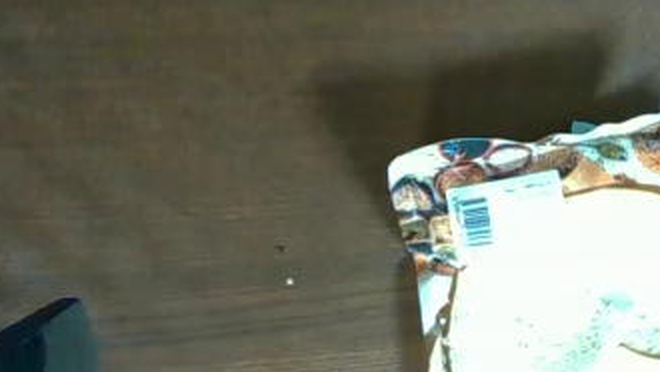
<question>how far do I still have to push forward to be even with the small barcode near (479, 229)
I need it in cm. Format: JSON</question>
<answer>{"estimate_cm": 15.7}</answer>
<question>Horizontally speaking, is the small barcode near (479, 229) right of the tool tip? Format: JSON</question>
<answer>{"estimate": true}</answer>
